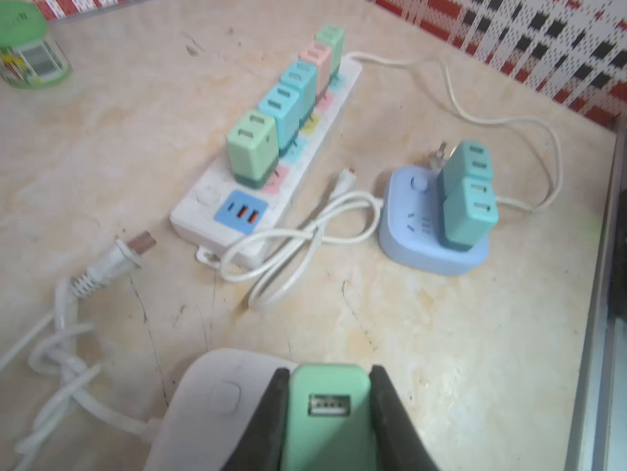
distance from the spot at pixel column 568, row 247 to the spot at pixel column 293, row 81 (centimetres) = 33.6
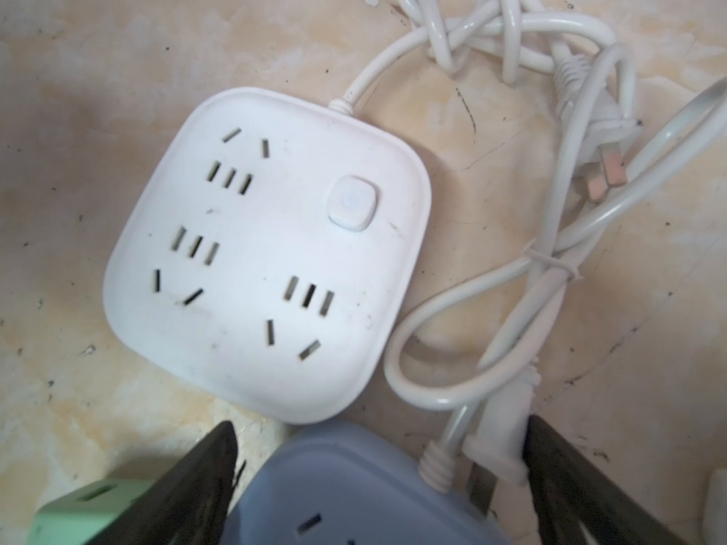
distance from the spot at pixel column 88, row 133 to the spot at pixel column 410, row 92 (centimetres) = 15.7
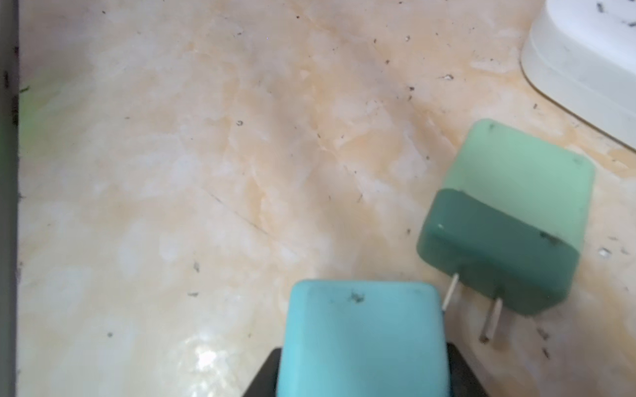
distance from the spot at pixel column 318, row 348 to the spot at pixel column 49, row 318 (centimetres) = 10.0
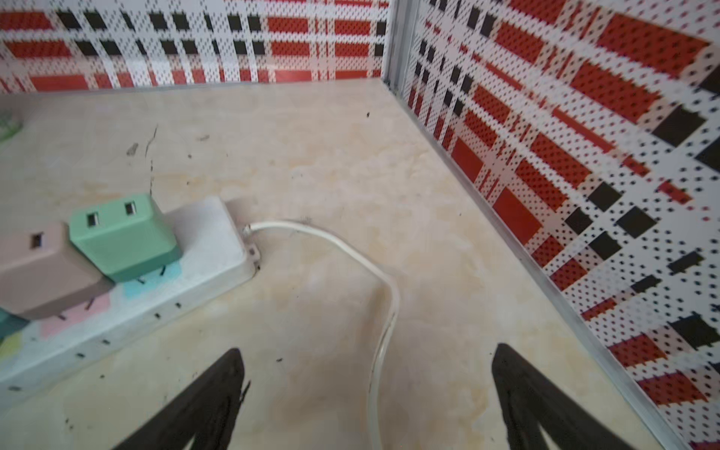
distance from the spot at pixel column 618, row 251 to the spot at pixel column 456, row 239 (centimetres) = 14.3
